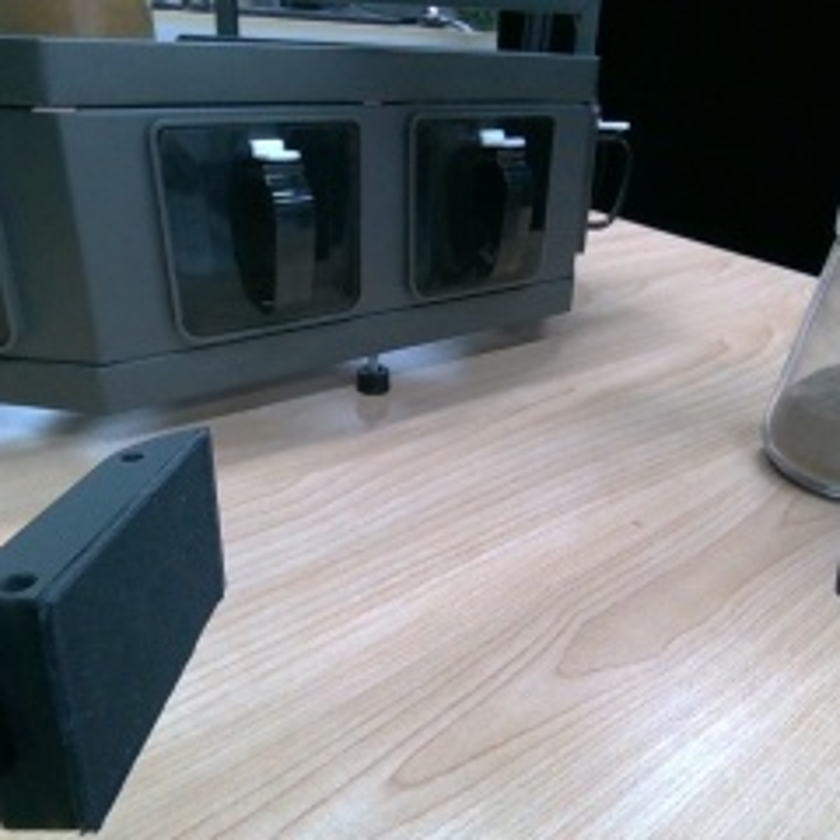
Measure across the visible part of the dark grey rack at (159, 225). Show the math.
Physical span ≈ 12.3 cm
Edge pixels: (157, 44), (168, 400)
Span in the image = √((168 − 157)² + (400 − 44)²) = 356 px
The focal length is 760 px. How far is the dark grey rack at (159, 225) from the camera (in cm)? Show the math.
Depth = focal length × physical span / span in the image = 760 × 12.3 / 356 = 26.3 cm
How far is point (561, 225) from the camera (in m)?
0.381
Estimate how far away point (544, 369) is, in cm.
39.2
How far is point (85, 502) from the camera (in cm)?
8.0
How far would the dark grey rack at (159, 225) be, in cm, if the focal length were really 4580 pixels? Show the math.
Depth = focal length × physical span / span in the image = 4580 × 12.3 / 356 = 158.2 cm
